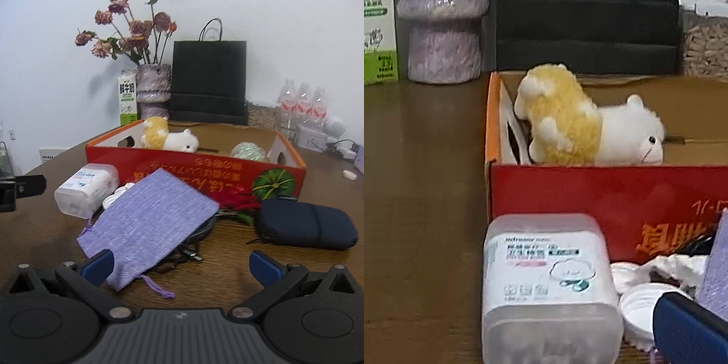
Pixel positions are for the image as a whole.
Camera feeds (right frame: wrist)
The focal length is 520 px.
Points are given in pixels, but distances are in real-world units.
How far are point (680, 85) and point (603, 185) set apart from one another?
256 mm

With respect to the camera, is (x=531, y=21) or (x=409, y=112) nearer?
(x=409, y=112)

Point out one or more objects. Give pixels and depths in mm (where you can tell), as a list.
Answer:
- clear cotton-swab tub (549,295)
- red cardboard box (702,191): 293 mm
- milk carton (372,10): 691 mm
- yellow-and-white plush toy (584,128): 415 mm

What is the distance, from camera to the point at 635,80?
0.495 m

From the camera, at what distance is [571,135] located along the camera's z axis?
41.1 cm

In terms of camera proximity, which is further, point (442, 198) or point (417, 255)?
point (442, 198)

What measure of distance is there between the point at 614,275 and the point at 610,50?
476mm

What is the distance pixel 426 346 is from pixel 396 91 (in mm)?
514

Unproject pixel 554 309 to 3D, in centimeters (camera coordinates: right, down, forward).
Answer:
(0.4, 5.6, 22.5)

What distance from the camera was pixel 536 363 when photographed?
0.229 metres

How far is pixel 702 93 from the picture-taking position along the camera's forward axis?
506mm

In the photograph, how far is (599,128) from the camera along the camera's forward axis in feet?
1.388

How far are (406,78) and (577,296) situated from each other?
0.605 metres

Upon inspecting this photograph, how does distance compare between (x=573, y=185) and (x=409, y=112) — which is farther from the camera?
(x=409, y=112)

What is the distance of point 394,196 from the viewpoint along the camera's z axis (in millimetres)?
405

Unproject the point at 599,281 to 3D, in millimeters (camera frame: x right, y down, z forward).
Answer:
(25, 46, 240)

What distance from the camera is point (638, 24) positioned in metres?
0.695

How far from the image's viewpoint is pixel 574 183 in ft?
0.936
